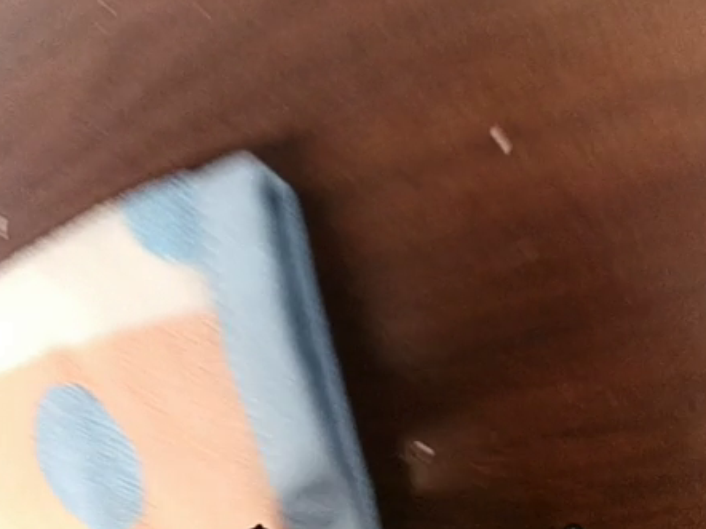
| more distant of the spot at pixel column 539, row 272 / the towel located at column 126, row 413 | the towel located at column 126, row 413 |
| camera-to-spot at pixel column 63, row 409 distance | 0.13 metres |
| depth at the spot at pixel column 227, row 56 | 0.12 metres |
